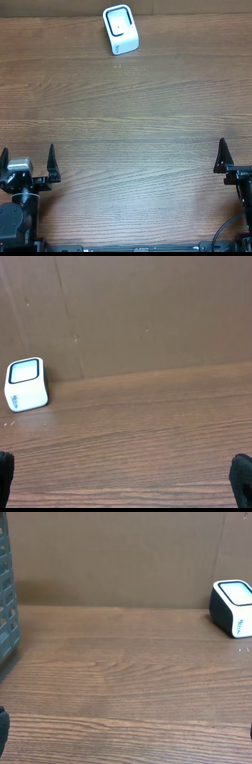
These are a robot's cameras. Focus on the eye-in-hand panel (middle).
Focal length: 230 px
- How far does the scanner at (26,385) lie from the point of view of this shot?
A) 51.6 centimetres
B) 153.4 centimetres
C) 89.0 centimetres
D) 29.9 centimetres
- A
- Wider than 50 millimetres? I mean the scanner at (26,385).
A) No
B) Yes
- B
